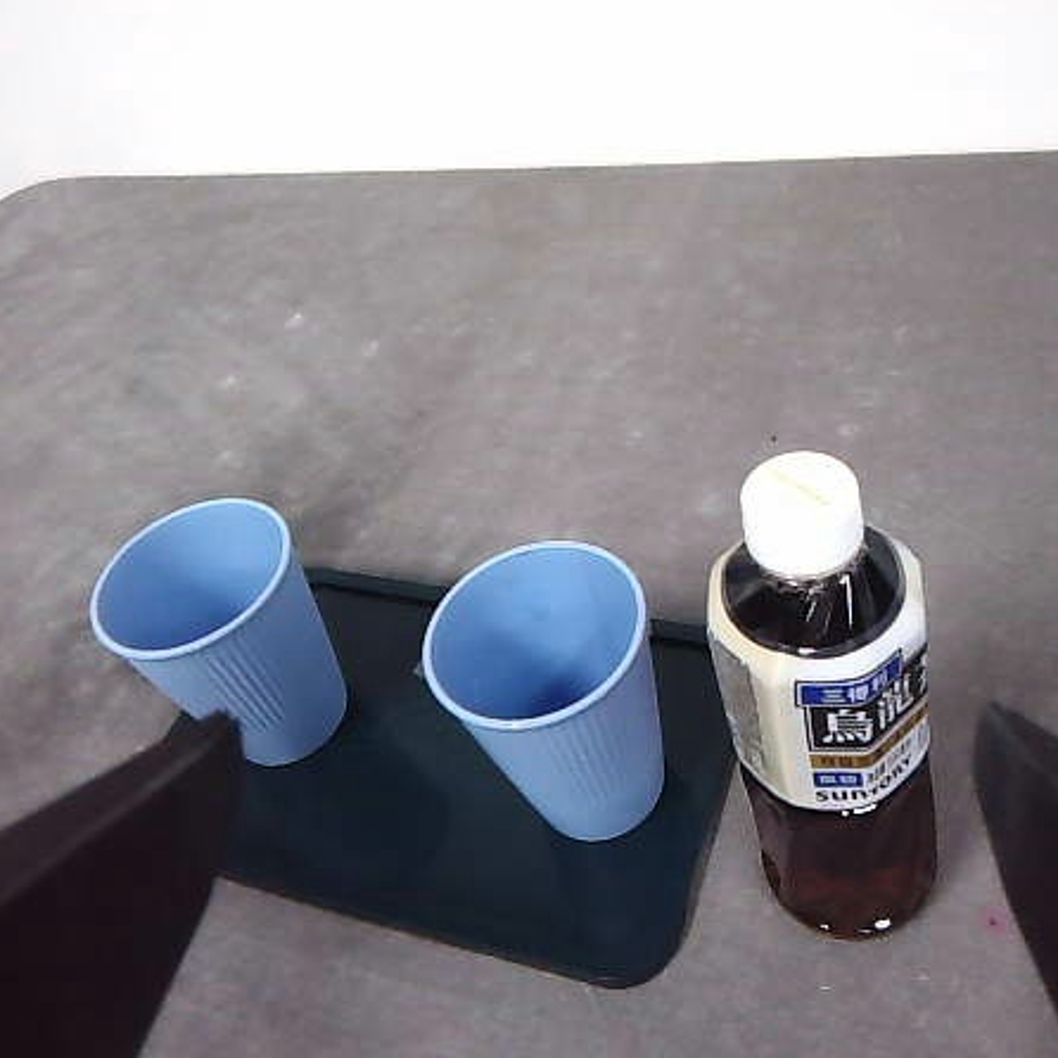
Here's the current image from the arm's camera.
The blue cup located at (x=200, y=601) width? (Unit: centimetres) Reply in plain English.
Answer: The breadth of the blue cup located at (x=200, y=601) is about 7.7 centimetres.
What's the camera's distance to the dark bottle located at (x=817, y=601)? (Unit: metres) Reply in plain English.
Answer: The dark bottle located at (x=817, y=601) has a depth from the camera of 0.280 metres.
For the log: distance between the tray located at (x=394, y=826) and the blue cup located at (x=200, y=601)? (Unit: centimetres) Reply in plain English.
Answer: The Euclidean distance from the tray located at (x=394, y=826) to the blue cup located at (x=200, y=601) measures 13.3 centimetres.
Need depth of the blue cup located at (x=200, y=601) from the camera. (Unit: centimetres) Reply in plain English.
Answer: Seen from the camera, the blue cup located at (x=200, y=601) lies at a depth of 48.0 centimetres.
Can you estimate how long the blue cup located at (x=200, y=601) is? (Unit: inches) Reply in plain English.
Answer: Tip to tip, the blue cup located at (x=200, y=601) measures about 4.7 inches.
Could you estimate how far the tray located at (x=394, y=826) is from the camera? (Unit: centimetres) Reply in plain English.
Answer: The depth of the tray located at (x=394, y=826) is 45.8 centimetres.
